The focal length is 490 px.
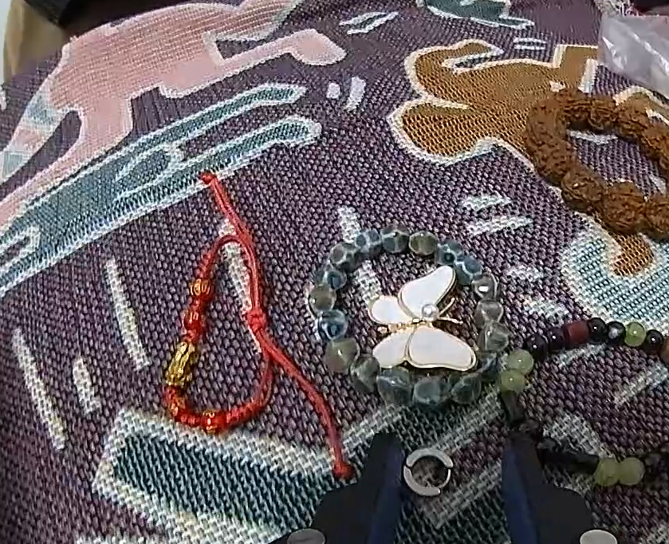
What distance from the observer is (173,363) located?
0.145 meters

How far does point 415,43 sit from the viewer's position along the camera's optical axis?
280 millimetres

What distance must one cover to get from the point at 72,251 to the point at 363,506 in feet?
0.535

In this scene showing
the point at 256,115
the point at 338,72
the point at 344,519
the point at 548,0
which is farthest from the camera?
the point at 548,0

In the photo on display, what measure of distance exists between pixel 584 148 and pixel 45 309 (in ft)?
0.806

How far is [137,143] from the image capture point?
0.234m

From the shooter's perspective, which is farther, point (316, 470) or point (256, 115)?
point (256, 115)

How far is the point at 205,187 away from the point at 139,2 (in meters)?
0.399

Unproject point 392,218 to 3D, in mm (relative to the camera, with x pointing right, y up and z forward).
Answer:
(21, 20, 182)

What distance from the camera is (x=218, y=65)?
0.282 m

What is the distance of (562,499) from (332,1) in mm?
336

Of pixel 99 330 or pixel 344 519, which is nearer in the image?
pixel 344 519

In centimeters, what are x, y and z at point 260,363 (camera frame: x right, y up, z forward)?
(-2.3, -2.7, 14.8)

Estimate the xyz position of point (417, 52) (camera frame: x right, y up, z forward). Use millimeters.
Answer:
(44, 133, 272)

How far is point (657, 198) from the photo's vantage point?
6.44 inches

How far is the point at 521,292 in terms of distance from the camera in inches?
6.14

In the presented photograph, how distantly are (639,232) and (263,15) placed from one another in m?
0.272

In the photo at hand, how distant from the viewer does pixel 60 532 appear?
11.6 centimetres

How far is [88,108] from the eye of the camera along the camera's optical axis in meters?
0.265

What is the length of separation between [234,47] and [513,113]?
18.4 centimetres

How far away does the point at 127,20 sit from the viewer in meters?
0.286

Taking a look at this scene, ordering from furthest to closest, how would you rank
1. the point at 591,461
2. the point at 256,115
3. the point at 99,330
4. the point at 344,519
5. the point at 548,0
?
the point at 548,0
the point at 256,115
the point at 99,330
the point at 591,461
the point at 344,519

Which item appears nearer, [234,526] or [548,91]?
[234,526]
